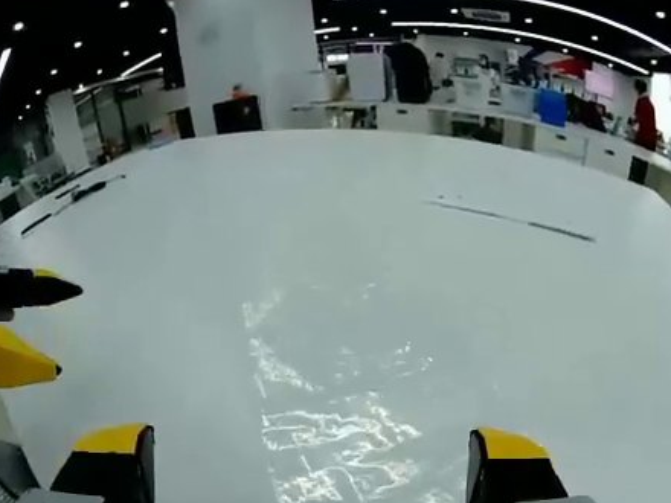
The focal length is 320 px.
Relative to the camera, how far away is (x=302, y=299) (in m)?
0.307

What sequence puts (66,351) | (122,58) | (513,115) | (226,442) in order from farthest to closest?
(122,58) > (513,115) > (66,351) > (226,442)

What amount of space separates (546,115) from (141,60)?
5.579 m

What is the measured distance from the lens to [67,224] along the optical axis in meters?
0.608

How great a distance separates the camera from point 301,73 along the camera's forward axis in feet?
7.311

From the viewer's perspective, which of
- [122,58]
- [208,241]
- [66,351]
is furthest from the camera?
[122,58]

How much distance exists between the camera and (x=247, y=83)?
6.966ft

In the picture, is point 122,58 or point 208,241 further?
point 122,58

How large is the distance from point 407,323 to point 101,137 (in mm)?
6018

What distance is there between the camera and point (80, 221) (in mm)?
604

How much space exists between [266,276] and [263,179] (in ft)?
1.244

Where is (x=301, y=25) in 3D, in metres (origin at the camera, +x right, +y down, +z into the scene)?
(-0.243, -1.940, 2.234)

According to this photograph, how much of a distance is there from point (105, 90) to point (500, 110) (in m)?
5.783

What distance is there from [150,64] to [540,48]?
6.865 m

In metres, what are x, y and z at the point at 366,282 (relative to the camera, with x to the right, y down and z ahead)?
(0.032, 0.032, 0.324)

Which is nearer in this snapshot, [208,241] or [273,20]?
[208,241]

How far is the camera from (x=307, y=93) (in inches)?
90.07

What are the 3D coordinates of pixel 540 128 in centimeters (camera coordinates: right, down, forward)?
(135.7, -82.5, 169.4)

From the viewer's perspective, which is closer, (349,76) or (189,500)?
(189,500)

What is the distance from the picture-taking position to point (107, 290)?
0.339m

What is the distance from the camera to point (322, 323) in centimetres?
27.6

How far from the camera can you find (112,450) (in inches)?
2.40

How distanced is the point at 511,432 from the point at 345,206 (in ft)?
1.295
